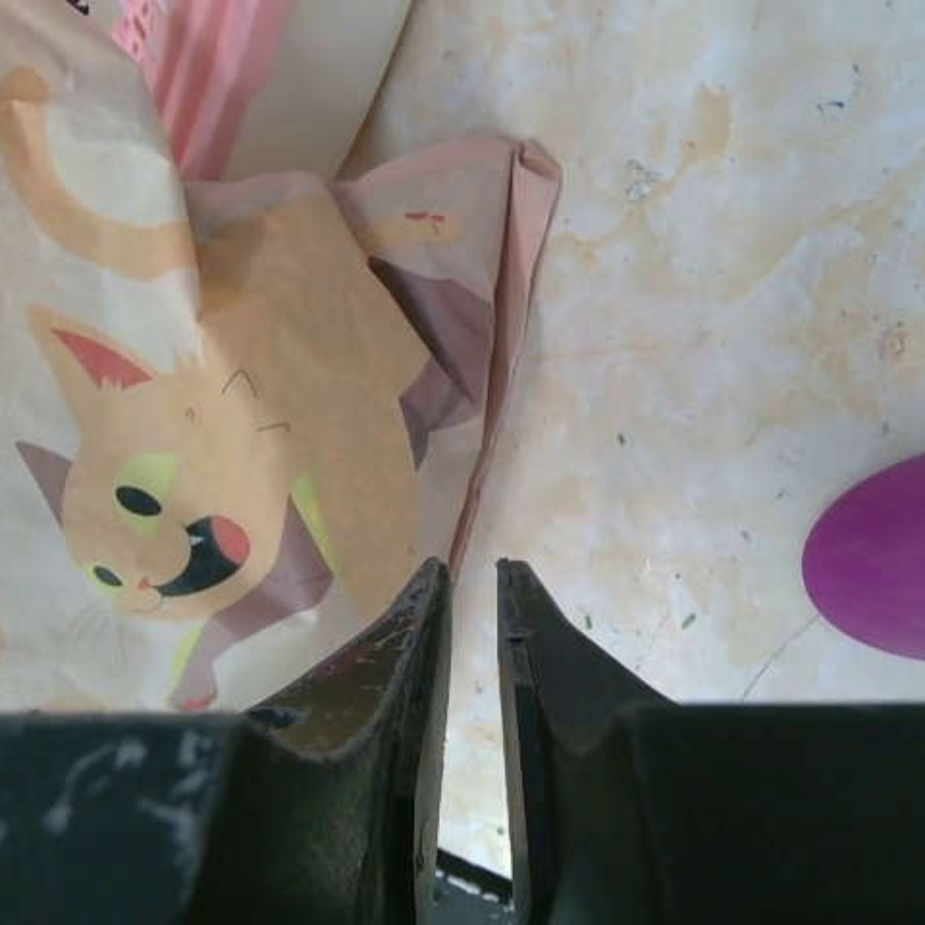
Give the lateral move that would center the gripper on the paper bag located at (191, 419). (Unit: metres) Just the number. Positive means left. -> 0.080
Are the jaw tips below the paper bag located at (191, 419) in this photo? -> yes
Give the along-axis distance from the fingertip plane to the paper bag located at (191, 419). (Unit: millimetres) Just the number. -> 64
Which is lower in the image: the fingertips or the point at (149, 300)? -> the fingertips
